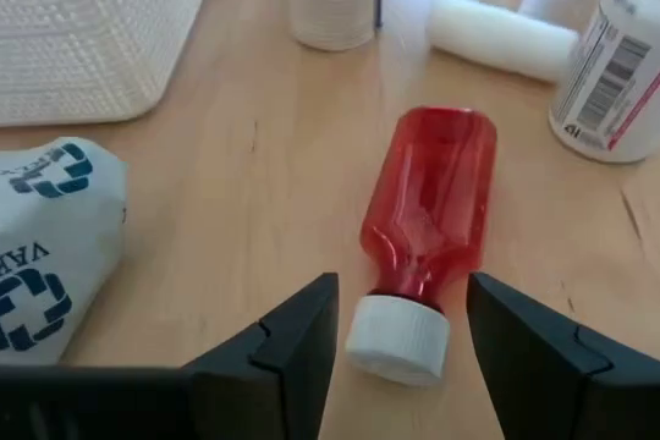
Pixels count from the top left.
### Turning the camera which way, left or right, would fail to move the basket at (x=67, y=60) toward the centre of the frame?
Right.

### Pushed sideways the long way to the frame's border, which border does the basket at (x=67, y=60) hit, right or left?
Right.

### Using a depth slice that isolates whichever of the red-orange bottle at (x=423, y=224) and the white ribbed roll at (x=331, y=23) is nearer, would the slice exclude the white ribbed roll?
Yes.

